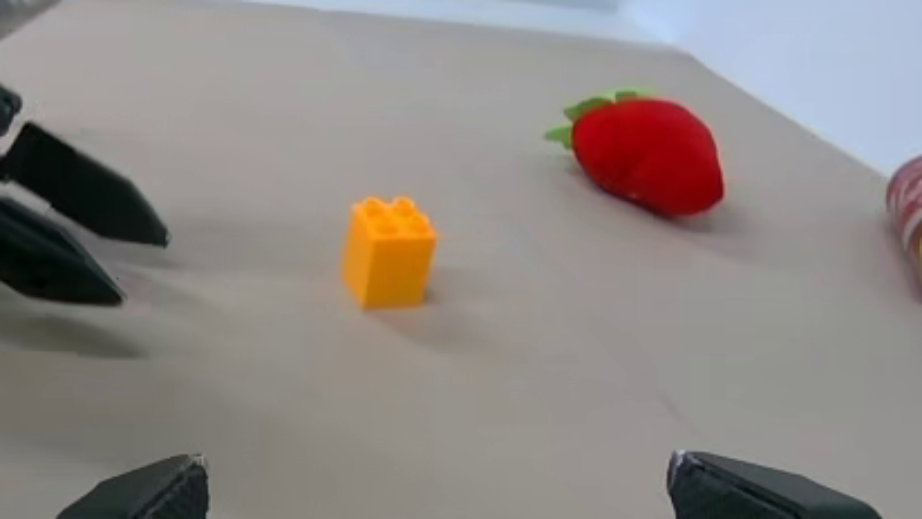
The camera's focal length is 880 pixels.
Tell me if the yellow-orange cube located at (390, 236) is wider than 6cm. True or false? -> false
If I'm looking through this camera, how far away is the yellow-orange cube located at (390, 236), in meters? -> approximately 0.372m
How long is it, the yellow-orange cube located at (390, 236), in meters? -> approximately 0.051m
